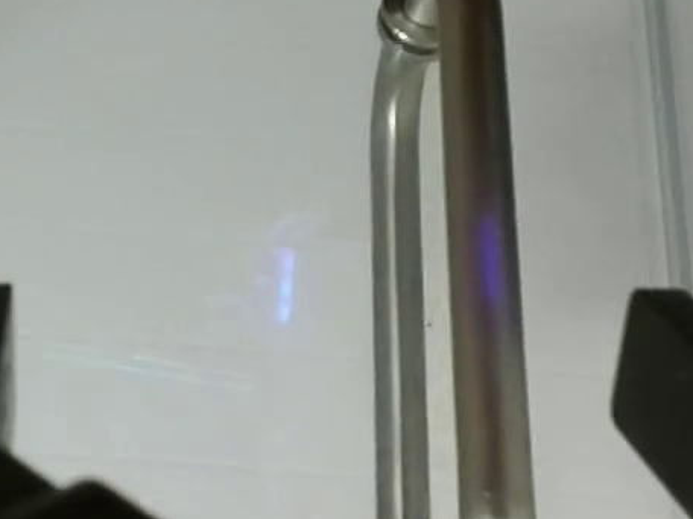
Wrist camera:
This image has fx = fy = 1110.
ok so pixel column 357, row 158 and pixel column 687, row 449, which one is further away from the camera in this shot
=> pixel column 357, row 158
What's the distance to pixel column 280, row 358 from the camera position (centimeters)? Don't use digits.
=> ninety-four centimetres
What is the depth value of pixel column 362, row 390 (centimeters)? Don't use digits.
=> ninety-four centimetres
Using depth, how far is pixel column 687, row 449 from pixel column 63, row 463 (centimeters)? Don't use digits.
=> eighty centimetres
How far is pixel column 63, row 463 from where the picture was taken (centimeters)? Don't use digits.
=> ninety centimetres
